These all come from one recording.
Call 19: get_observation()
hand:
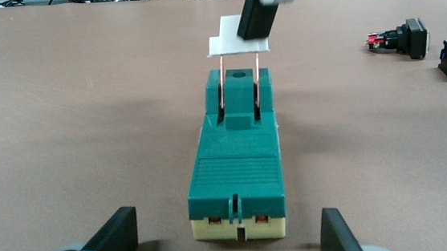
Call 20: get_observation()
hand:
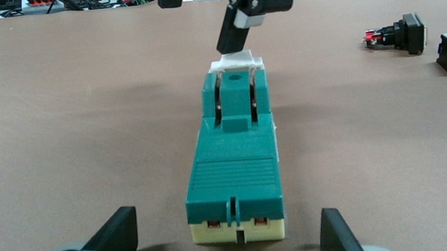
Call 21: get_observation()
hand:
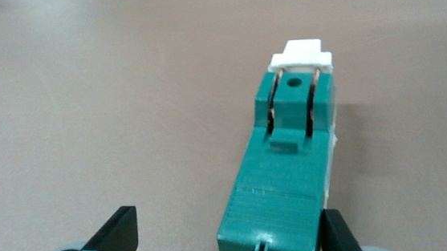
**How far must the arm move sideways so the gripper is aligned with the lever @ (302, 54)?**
Right 0.045 m

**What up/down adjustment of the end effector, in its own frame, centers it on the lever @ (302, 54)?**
Up 0.093 m

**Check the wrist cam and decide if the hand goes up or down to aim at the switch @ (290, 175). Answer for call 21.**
Up

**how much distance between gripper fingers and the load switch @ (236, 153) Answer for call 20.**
About 0.039 m

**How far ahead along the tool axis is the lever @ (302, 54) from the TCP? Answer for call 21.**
About 0.044 m

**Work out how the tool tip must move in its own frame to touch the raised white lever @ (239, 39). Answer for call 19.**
Right 0.005 m, up 0.102 m, forward 0.044 m

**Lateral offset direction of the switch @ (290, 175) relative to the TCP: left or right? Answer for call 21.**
Right

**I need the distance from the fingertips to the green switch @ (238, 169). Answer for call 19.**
About 0.037 m

